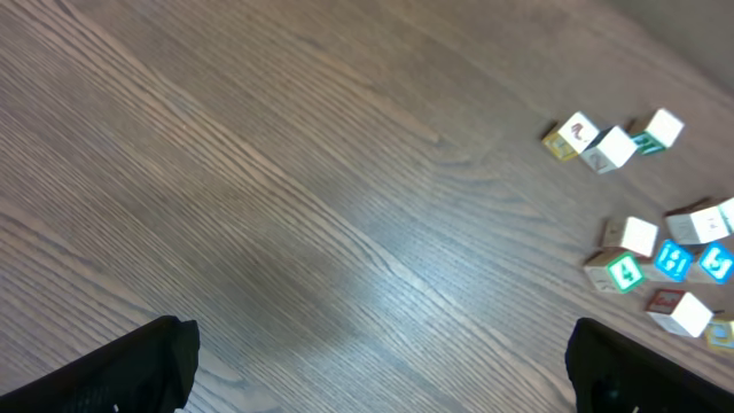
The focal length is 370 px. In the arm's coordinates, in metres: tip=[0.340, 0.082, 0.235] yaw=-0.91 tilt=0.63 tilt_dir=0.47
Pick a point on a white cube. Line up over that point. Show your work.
White cube: at (681, 314)
Where the gripper would land: (329, 289)
Error right in the image ≈ 0.320 m
Error up in the image ≈ -0.022 m
Image right, in the arm's axes = (cos(yaw), sin(yaw)) = (cos(-0.91), sin(-0.91)) = (0.614, -0.790)
Image up, in the arm's axes = (-sin(yaw), cos(yaw)) = (0.790, 0.614)
Move = error right × image right + error up × image up = 0.320 × (0.614, -0.790) + (-0.022) × (0.790, 0.614) = (0.179, -0.266) m
Goal = tip + move = (0.340, 0.082) + (0.179, -0.266) = (0.519, -0.184) m
Distance to move = √(0.179² + (-0.266)²) = 0.321 m
Lined up already (within 0.02 m)? 0.321 ≥ 0.02, so no
